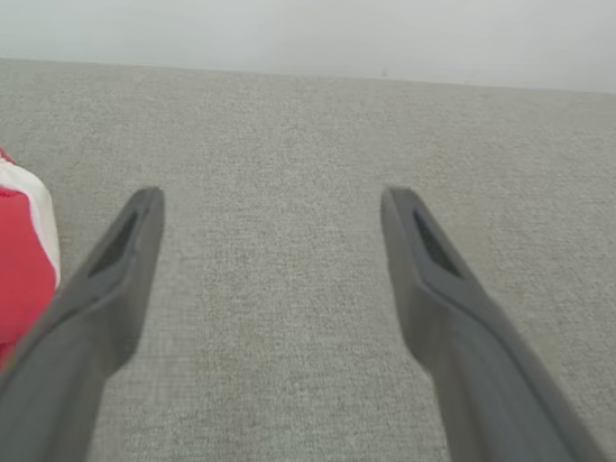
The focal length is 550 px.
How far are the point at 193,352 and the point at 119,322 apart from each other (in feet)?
0.448

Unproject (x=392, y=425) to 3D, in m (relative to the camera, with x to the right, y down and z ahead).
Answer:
(0.029, 0.068, 0.209)

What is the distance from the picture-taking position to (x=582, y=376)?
9.37 inches

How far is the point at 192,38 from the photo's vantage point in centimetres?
52.9

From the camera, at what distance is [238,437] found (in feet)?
0.643

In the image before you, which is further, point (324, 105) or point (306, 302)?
point (324, 105)

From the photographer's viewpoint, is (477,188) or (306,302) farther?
(477,188)

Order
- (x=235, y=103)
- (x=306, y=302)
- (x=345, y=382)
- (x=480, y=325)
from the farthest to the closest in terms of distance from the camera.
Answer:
(x=235, y=103) → (x=306, y=302) → (x=345, y=382) → (x=480, y=325)

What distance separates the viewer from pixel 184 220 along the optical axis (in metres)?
0.261

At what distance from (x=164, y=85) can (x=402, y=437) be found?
26.9 cm

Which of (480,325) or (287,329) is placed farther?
(287,329)

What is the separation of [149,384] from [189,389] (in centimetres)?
1.4

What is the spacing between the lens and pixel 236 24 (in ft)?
1.726

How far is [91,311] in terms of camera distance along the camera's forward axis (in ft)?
0.253

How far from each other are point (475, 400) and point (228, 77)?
35.1 cm

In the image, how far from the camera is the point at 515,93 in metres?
0.438

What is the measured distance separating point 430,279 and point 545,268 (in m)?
0.217

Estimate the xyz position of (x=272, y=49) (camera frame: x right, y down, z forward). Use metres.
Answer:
(-0.039, -0.190, 0.553)

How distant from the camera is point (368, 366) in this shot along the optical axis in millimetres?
223

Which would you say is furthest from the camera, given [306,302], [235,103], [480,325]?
[235,103]

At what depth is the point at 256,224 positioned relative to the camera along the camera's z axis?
0.871 ft

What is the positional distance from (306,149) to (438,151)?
8.3 cm

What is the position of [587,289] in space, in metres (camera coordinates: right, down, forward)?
(0.129, 0.027, 0.271)
